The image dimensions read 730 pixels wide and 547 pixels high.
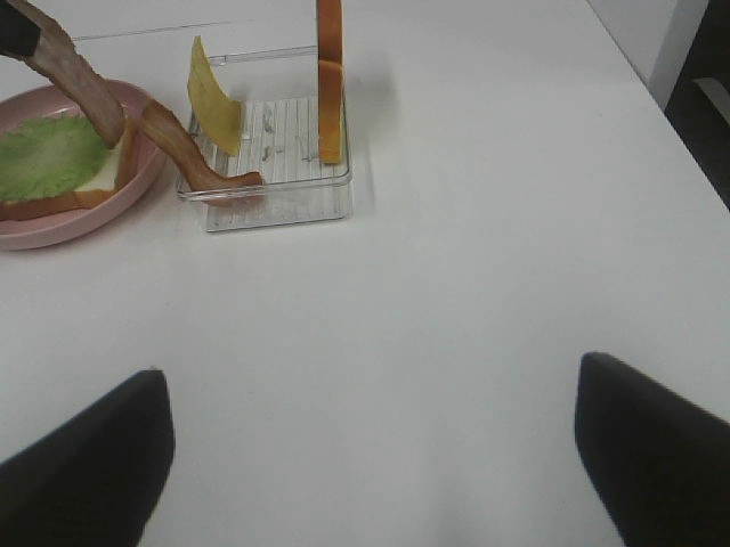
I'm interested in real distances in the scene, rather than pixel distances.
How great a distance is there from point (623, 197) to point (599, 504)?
0.243 m

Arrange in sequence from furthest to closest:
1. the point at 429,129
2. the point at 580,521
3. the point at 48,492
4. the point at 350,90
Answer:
the point at 350,90
the point at 429,129
the point at 580,521
the point at 48,492

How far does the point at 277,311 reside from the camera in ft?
1.345

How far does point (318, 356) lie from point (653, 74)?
1.415 ft

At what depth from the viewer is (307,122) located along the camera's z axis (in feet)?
1.791

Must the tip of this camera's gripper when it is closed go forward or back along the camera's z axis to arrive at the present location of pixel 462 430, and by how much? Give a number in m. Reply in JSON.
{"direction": "forward", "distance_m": 0.224}

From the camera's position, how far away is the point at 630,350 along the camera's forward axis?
14.57 inches

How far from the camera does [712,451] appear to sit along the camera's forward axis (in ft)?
0.262

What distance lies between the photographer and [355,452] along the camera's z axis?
1.116ft

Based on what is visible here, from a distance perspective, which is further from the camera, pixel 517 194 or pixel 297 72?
pixel 297 72

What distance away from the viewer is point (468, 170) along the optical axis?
488 mm

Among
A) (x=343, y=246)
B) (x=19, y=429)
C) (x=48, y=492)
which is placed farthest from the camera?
(x=343, y=246)

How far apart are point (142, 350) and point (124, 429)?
0.323 meters

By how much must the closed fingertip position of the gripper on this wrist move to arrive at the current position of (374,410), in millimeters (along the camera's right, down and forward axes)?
(6, 68, 236)

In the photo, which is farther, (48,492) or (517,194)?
(517,194)

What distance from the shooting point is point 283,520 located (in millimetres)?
319

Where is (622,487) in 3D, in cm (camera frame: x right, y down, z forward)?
(4.6, 4.2, 10.3)

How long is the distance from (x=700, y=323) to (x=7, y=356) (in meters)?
0.473

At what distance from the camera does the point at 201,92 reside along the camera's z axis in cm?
49.9

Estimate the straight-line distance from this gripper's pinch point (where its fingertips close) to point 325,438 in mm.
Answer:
243

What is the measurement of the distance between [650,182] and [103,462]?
468 millimetres

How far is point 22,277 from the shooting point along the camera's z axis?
0.449 metres

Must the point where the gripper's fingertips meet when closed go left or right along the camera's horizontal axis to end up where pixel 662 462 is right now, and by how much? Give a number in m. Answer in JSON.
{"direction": "right", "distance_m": 0.046}

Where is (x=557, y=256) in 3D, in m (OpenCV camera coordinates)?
(0.142, 0.003, 0.422)

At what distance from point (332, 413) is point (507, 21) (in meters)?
0.483

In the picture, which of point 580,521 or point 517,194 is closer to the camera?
point 580,521

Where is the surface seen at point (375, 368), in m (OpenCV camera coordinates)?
(0.007, 0.077, 0.375)
